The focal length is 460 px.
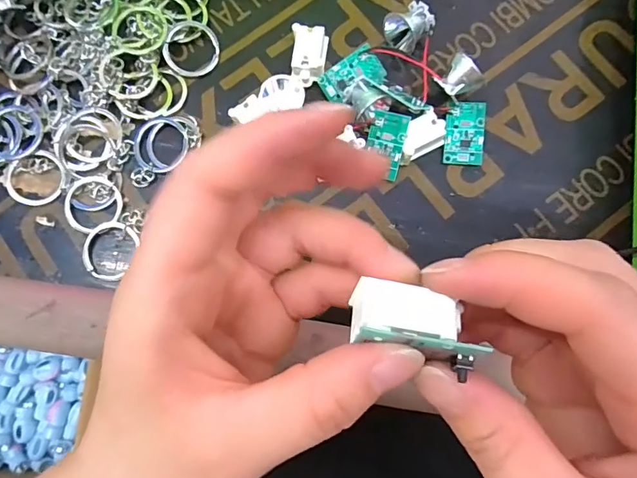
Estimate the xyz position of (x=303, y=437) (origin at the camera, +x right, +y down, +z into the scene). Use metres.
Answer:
(-0.004, 0.049, 0.114)

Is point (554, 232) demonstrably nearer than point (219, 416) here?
No

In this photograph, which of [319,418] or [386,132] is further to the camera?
[386,132]

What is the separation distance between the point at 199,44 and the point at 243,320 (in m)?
0.177

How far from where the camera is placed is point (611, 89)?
9.78 inches

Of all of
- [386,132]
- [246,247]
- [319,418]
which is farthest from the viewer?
[386,132]

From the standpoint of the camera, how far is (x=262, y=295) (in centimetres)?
14.9

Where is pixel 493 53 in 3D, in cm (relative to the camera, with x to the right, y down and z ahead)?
(9.5, -10.1, 25.3)

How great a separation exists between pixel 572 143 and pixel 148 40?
0.765ft

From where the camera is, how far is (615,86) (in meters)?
0.248

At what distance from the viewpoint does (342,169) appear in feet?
0.421

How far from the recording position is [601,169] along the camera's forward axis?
0.241m

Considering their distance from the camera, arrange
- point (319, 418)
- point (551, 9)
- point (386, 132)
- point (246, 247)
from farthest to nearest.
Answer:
point (551, 9), point (386, 132), point (246, 247), point (319, 418)

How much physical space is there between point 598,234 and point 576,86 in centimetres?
8.1

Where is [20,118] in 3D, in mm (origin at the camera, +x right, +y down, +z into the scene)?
(-161, -65, 242)

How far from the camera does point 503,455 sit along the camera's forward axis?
0.383ft

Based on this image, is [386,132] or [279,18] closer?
[386,132]

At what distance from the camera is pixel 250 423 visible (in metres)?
0.115

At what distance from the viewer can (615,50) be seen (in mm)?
252

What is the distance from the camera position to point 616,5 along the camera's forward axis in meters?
0.257

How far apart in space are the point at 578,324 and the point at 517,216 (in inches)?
5.49

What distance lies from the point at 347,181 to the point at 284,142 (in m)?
0.027

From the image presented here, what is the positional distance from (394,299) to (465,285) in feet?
0.058
